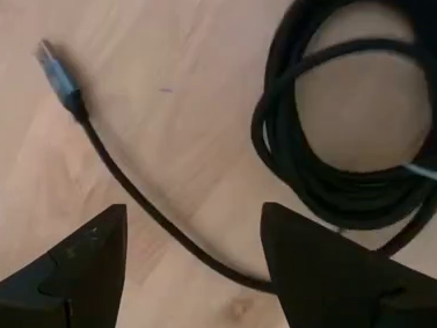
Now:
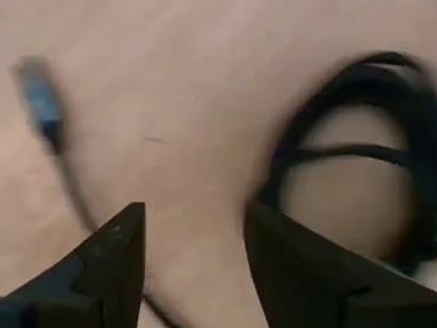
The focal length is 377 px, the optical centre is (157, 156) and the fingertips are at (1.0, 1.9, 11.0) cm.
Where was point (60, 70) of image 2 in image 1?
[76, 43]
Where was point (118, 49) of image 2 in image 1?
[118, 12]
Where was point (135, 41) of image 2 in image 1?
[131, 1]
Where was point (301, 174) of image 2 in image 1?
[309, 82]
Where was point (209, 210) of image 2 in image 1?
[227, 143]
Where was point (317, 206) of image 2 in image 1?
[331, 113]
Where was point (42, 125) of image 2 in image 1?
[64, 100]
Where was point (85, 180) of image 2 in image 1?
[111, 141]
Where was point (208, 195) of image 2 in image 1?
[223, 130]
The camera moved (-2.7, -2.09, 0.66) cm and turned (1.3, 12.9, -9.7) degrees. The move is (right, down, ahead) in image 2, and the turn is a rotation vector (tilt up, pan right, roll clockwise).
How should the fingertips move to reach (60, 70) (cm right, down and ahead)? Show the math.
Same point in image 1: (76, 43)
Lens distortion: small
With the camera's turn undone = (76, 43) rotated by (-1.3, -12.9, 9.7) degrees = (4, 24)
Parallax in x = 4 - 60 = -56 px
Pixels from centre = 4 - 157 = -153 px
Depth = (focal length * move right - pixels from centre * move ahead) / parallax = (377 * (-2.7) - (-153) * 0.66) / (-56) = (-1017.9 - (-100.98)) / (-56) = -916.92 / (-56) = 16.4 cm
Right of the camera = (x - centre x) * depth / focal length = (60 - 157) * 16.4 / 377 = -4.2 cm
Down from the camera = (y - centre y) * depth / focal length = (70 - 156) * 16.4 / 377 = -3.7 cm
Offset = (right, down, depth) - fingertips = (-4.2, -3.7, 16.4) - (1.0, 1.9, 11.0) = (-5.2, -5.6, 5.4) cm
Would closing now pinch that exact spot? no
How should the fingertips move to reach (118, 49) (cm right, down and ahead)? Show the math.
Same point in image 1: (118, 12)
Lens distortion: small
With the camera's turn undone = (118, 12) rotated by (-1.3, -12.9, 9.7) degrees = (55, 4)
Parallax in x = 55 - 118 = -63 px
Pixels from centre = 55 - 157 = -102 px
Depth = (focal length * move right - pixels from centre * move ahead) / parallax = (377 * (-2.7) - (-102) * 0.66) / (-63) = (-1017.9 - (-67.32)) / (-63) = -950.58 / (-63) = 15.1 cm
Right of the camera = (x - centre x) * depth / focal length = (118 - 157) * 15.1 / 377 = -1.6 cm
Down from the camera = (y - centre y) * depth / focal length = (49 - 156) * 15.1 / 377 = -4.3 cm
Offset = (right, down, depth) - fingertips = (-1.6, -4.3, 15.1) - (1.0, 1.9, 11.0) = (-2.6, -6.2, 4.1) cm
Would closing now pinch that exact spot? no
